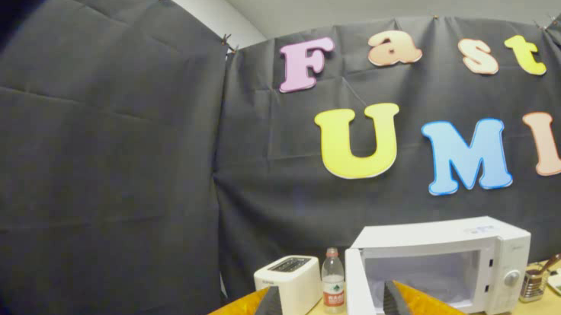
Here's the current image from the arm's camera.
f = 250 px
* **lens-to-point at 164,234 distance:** 80.0 centimeters
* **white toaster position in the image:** 291,283
